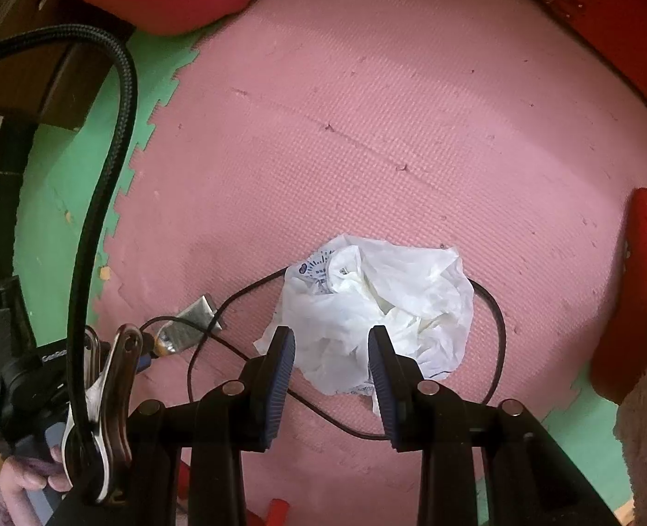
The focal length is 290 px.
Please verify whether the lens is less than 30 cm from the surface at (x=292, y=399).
yes
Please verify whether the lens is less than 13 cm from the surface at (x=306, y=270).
no
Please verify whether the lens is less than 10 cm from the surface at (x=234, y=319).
no
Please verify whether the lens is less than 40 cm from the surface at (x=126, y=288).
yes
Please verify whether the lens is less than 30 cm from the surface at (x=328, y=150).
yes
